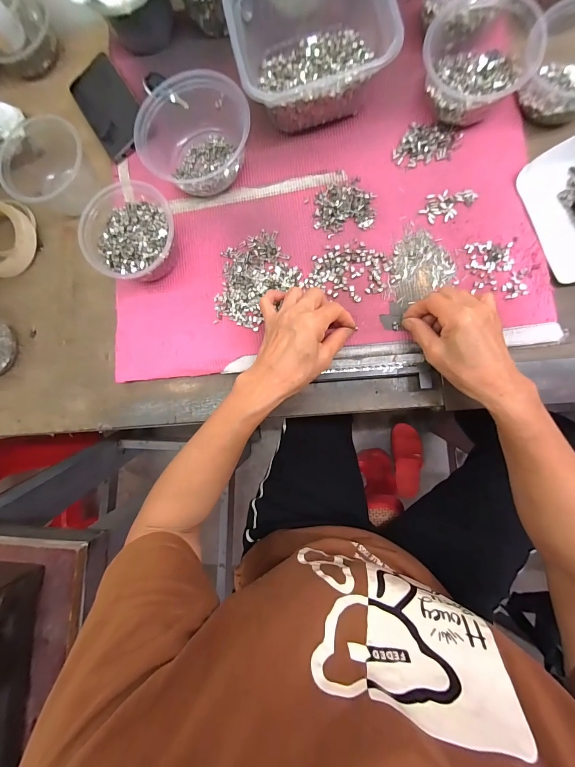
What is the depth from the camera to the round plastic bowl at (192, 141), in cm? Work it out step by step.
Edge pixels: (195, 69), (195, 197)
Actual size across the view ~ 15.8 cm
Size in pixels = 197 - 69 = 128 px
Focal length ~ 310 px
Depth = focal length * actual size / size in pixels = 310 * 15.8 / 128 = 38.3 cm
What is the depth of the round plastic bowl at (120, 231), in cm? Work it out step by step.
Edge pixels: (126, 180), (126, 280)
Actual size across the view ~ 12.5 cm
Size in pixels = 280 - 180 = 100 px
Depth = focal length * actual size / size in pixels = 310 * 12.5 / 100 = 38.8 cm
